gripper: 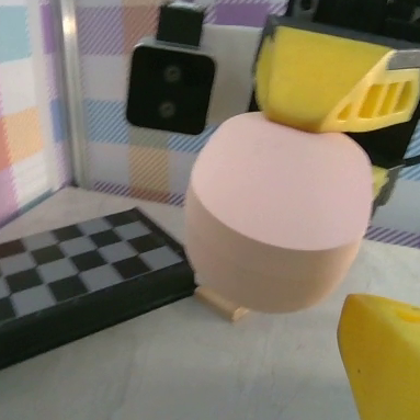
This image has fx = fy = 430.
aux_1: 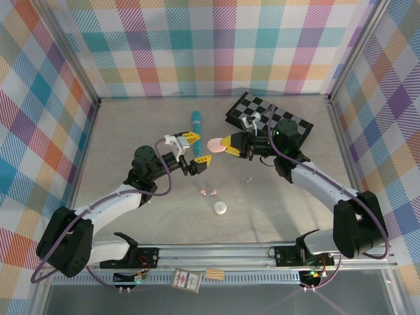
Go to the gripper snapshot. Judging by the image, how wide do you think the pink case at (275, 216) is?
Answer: 36 mm.
